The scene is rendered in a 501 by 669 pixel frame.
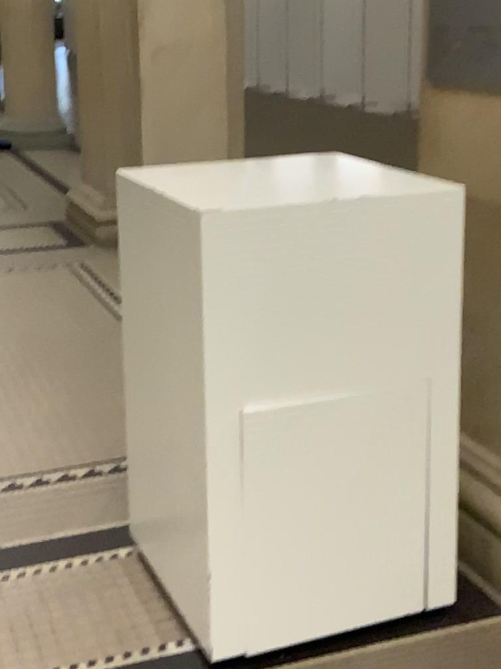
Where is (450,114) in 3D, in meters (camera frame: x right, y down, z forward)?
(0.51, -0.56, 2.68)

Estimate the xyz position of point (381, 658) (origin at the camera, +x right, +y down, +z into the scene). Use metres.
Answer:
(0.28, 0.69, 2.38)

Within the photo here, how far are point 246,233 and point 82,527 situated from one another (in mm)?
1194

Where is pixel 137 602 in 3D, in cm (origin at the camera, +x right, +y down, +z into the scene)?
(-27, 62, 256)

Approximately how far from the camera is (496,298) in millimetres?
2695

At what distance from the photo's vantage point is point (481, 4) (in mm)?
2494

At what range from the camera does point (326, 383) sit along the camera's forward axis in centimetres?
226

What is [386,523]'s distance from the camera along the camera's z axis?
2419 mm

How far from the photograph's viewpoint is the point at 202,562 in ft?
7.52

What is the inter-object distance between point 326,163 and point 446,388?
56 centimetres

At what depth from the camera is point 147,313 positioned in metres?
2.36

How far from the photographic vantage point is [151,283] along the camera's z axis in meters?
2.33

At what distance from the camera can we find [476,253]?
272 cm

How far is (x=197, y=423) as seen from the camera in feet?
7.33
